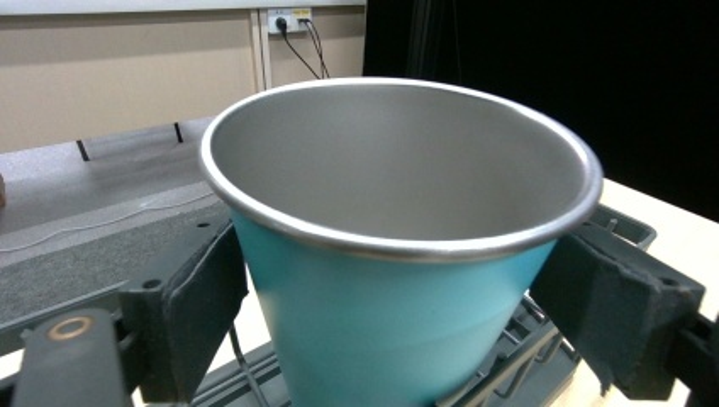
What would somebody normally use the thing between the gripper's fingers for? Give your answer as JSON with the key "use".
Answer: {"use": "holding drinks"}
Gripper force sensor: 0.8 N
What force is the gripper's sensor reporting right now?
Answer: 0.8 N
Checking: how far is the spot at pixel 284,63 from my camera right now in cm? Just the number.
Answer: 147.4
depth of the spot at pixel 11,119
(Unit: cm) Just the number.
Answer: 105.2
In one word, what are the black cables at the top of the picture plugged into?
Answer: Outlet
depth check: the spot at pixel 43,26 vs the rack at 511,360, which is farther
Answer: spot at pixel 43,26
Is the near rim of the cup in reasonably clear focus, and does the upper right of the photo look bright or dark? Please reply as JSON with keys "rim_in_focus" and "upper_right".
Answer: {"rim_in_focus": true, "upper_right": "dark"}
Checking: how far is the spot at pixel 133,151 from my camera right now in cm? Just the number.
Answer: 180.4
